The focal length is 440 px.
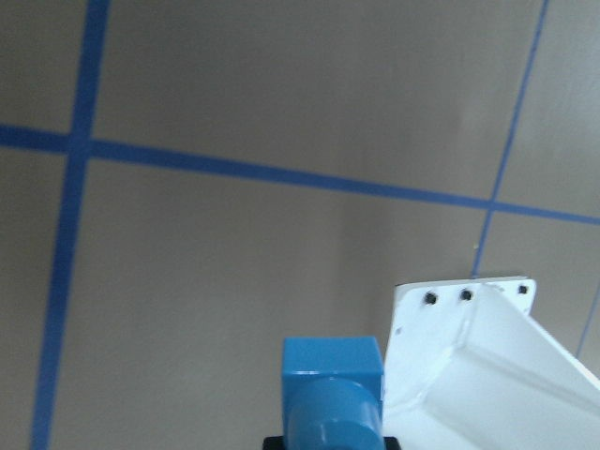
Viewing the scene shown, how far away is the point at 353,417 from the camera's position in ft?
0.42

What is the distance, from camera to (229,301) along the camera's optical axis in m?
0.31

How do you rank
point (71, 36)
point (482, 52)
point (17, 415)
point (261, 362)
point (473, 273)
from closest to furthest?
point (71, 36) → point (17, 415) → point (261, 362) → point (482, 52) → point (473, 273)

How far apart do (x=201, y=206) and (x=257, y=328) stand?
0.10 m

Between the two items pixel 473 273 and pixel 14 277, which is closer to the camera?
pixel 14 277

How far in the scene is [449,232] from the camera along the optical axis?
1.361 ft

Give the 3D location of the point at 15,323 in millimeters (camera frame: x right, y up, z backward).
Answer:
(-156, -53, -238)

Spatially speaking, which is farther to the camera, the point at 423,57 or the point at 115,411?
the point at 423,57

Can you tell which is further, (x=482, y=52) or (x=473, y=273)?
(x=473, y=273)

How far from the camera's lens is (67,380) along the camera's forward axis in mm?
260

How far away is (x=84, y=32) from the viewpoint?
224mm

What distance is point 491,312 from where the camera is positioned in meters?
0.44

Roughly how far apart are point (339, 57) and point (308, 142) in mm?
63

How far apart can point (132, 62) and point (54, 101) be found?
4.5 centimetres

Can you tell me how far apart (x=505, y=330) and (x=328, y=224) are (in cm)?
22.6

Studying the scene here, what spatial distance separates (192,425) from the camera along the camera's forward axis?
31.7 centimetres

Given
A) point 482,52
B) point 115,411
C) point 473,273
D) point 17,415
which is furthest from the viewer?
point 473,273

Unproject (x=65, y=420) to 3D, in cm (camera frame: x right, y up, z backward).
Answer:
(-14.3, -11.7, -26.4)

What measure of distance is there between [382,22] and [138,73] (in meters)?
0.18

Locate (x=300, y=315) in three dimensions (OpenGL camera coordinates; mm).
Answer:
(0, -69, -344)

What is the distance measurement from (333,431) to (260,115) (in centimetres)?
21.1

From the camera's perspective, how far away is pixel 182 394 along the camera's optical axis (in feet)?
1.00

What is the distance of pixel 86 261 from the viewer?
25.0 cm
